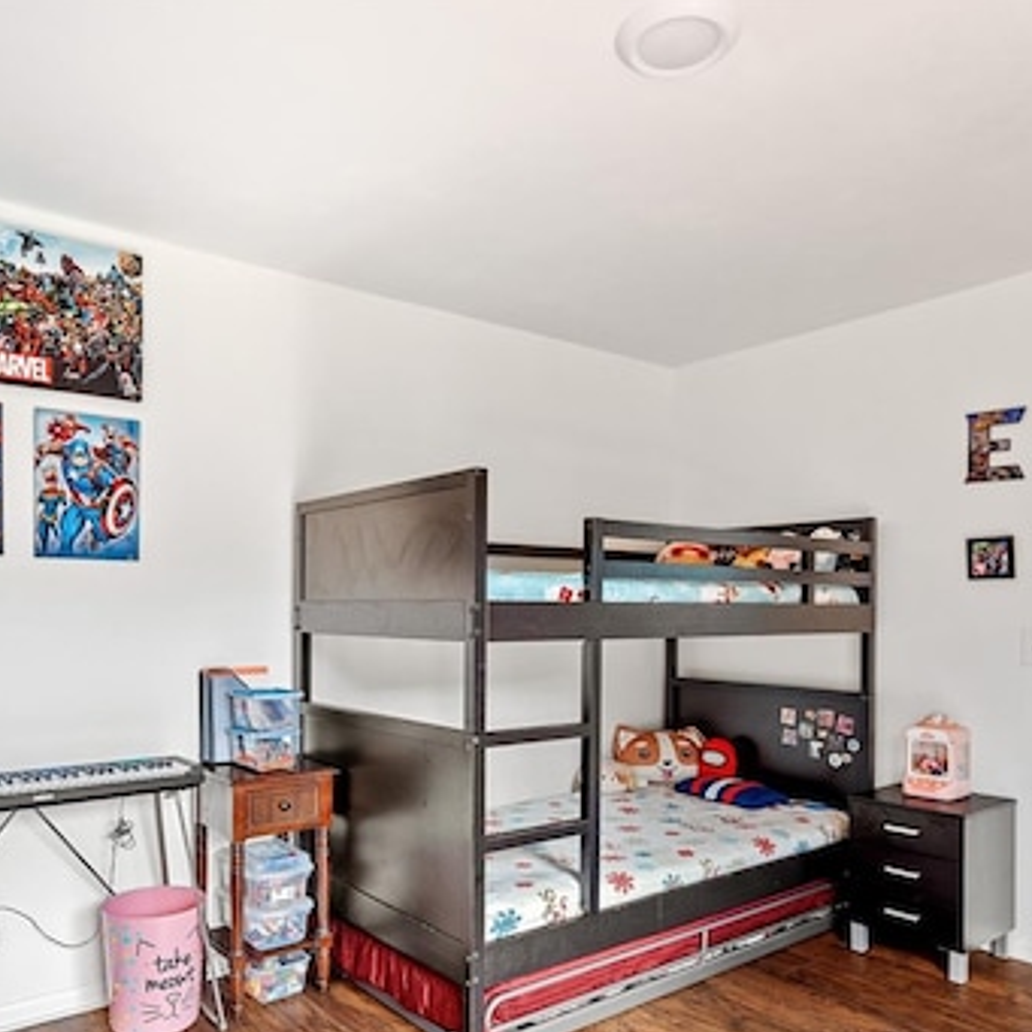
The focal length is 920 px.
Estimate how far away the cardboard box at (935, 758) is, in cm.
334.2
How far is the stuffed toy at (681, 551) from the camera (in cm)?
312.8
